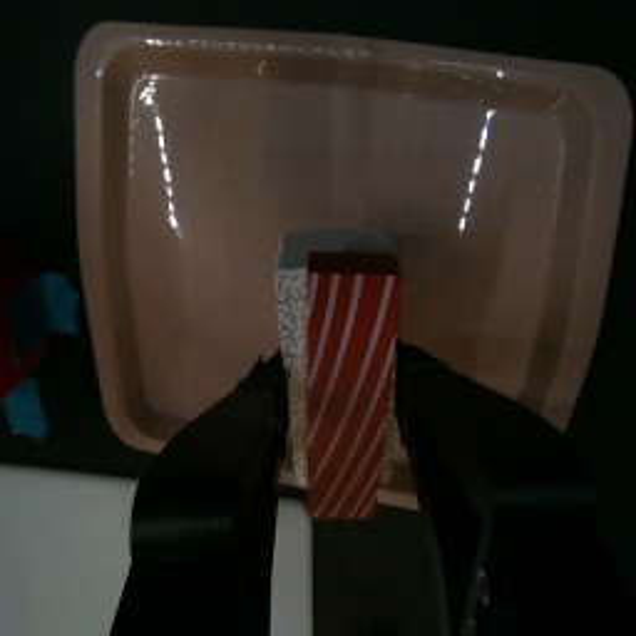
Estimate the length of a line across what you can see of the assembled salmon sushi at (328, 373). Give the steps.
Physical span ≈ 3.3 cm
Edge pixels: (289, 373), (393, 373)
Span in pixels = 393 - 289 = 104 px
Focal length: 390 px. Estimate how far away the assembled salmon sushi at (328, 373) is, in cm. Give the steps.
Depth = focal length · physical span / span in pixels = 390 · 3.3 / 104 = 12.4 cm
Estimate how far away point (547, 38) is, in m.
0.140
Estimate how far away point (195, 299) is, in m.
0.186
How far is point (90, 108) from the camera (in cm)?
16.1
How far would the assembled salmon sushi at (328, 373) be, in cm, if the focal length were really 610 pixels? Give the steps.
Depth = focal length · physical span / span in pixels = 610 · 3.3 / 104 = 19.4 cm
